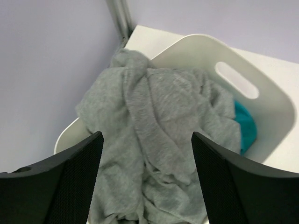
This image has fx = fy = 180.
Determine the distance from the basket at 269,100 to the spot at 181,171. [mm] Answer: 168 millimetres
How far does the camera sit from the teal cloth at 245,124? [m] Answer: 0.309 metres
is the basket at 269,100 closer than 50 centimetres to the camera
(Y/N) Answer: Y
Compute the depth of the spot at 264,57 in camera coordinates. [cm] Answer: 38.9 centimetres
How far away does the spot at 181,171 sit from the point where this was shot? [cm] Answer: 21.8 centimetres
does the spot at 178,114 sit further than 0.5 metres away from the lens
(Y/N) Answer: N
